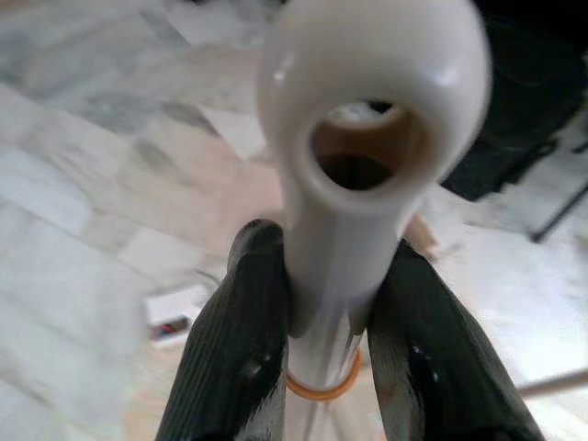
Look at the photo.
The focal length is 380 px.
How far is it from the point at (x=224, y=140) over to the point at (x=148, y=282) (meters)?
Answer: Somewhere around 0.423 m.
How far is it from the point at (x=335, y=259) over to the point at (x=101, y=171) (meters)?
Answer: Somewhere around 0.990 m.
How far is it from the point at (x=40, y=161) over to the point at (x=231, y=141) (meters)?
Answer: Somewhere around 0.470 m.
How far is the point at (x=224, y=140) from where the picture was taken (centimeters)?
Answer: It's about 101.4 cm away.
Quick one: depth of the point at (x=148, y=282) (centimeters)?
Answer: Around 83.3 cm.
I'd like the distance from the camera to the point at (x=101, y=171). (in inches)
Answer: It's roughly 36.0 in from the lens.
